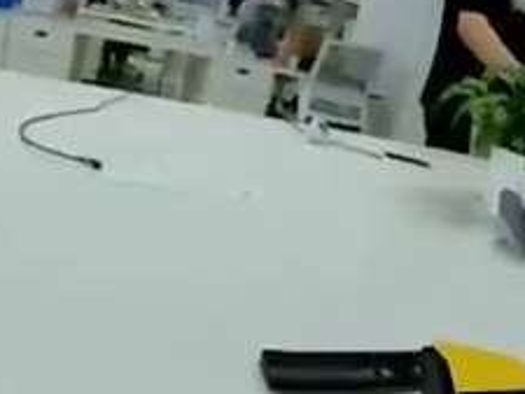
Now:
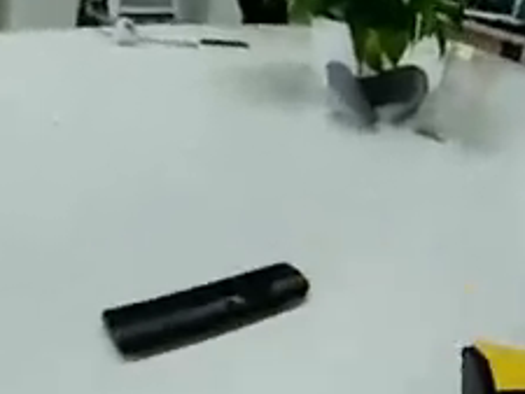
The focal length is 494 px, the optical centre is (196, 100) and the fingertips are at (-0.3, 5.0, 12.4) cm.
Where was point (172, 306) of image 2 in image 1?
[328, 363]
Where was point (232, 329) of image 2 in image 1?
out of view
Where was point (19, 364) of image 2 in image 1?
[173, 378]
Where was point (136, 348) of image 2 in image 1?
[287, 391]
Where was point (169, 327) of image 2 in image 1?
[321, 380]
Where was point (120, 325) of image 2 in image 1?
[275, 366]
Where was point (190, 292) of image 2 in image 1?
[346, 355]
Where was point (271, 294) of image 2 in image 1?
[413, 374]
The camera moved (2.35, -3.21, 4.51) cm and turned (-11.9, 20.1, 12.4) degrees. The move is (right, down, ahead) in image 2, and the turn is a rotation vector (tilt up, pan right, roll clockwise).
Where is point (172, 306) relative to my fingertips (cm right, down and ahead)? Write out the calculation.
Same point in image 1: (328, 363)
Lens distortion: too large to triangulate
Depth ≈ 30.9 cm
Right of the camera ≈ -1.6 cm
Down from the camera ≈ 13.7 cm
Offset = (right, down, depth) - fingertips = (-1.6, 13.7, 30.9) - (-0.3, 5.0, 12.4) = (-1.3, 8.7, 18.5) cm
If I closed now, would that point be between the fingertips? no
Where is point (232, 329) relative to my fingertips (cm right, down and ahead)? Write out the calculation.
Same point in image 1: out of view, so can't triangulate
Depth ≈ 30.9 cm
Right of the camera ≈ 2.4 cm
Down from the camera ≈ 15.5 cm
Offset = (right, down, depth) - fingertips = (2.4, 15.5, 30.9) - (-0.3, 5.0, 12.4) = (2.7, 10.5, 18.5) cm
If I closed now, would that point be between the fingertips? no
